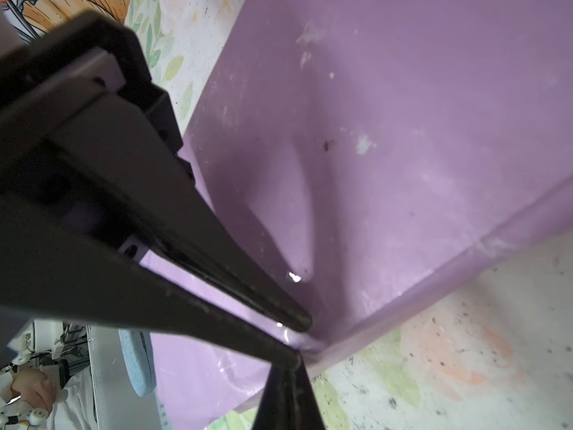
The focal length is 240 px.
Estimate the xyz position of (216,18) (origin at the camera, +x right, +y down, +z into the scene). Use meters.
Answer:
(-0.075, -0.196, 0.269)

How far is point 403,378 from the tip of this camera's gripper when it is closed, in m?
0.084

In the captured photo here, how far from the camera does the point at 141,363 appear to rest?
308mm

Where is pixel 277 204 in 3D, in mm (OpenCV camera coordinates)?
(-3, -3, 93)

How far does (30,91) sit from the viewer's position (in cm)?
6.3

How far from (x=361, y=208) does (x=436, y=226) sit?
0.78 inches

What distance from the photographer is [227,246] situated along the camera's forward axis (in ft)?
0.215

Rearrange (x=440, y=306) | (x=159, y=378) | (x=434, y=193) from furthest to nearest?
(x=159, y=378) > (x=440, y=306) > (x=434, y=193)

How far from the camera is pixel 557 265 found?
9.7cm

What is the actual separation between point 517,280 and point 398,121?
96 mm

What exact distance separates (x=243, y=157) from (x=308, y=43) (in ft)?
0.155

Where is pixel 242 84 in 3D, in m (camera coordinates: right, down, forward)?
(-0.020, -0.054, 0.111)

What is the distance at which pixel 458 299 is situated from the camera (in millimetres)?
117

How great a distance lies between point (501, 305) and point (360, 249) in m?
0.089

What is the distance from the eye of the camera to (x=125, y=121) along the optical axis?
62 millimetres

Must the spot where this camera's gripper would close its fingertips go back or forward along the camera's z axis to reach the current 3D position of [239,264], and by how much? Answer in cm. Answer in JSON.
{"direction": "back", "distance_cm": 2.6}

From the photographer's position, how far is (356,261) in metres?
0.071

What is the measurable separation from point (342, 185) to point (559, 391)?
122 millimetres

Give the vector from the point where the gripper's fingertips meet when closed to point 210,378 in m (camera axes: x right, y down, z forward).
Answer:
(-0.039, 0.024, 0.029)

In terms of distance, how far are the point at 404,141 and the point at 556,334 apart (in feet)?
0.351

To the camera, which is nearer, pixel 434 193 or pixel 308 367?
pixel 434 193

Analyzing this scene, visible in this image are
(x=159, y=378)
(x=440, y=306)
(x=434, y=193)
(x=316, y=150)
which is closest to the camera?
(x=434, y=193)

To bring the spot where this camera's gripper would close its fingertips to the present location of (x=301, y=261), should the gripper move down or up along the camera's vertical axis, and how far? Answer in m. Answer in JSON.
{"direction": "up", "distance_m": 0.040}

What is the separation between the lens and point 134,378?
1.033ft

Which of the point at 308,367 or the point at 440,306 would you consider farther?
the point at 440,306

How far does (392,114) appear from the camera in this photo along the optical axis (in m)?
0.066

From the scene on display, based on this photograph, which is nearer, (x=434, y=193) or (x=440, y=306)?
(x=434, y=193)
